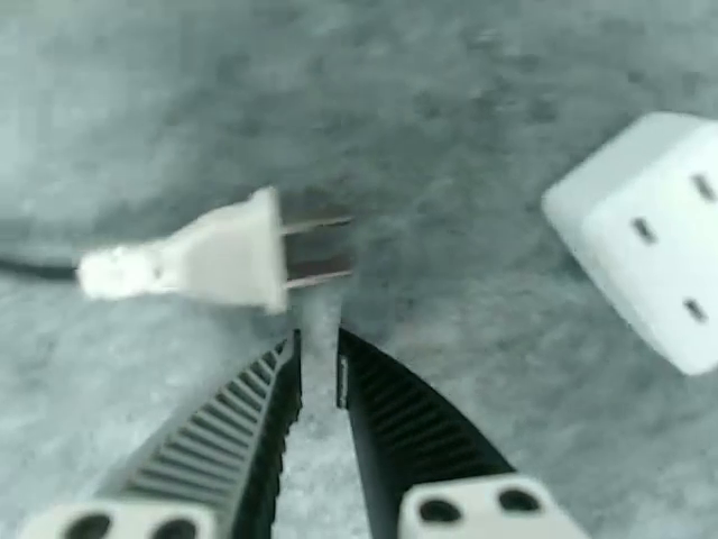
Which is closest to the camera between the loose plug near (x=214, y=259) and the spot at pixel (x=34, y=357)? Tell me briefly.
That's the loose plug near (x=214, y=259).
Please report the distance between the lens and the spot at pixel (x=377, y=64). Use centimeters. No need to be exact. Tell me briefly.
The camera is 9 centimeters from the spot at pixel (x=377, y=64).
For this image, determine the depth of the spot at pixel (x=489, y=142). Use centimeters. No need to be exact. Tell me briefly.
9 centimeters.
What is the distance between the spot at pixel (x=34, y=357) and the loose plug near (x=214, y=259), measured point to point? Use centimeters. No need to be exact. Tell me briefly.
It comes to 6 centimeters.
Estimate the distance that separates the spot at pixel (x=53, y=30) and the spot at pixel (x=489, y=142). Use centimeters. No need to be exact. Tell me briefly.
Roughly 7 centimeters.
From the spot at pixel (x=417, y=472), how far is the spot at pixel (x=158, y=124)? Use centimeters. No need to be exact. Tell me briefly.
I'd say 7 centimeters.
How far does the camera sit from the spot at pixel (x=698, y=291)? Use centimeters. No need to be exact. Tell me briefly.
Depth: 9 centimeters.
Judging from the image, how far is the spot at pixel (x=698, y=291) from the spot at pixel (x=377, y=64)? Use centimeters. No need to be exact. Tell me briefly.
About 7 centimeters.
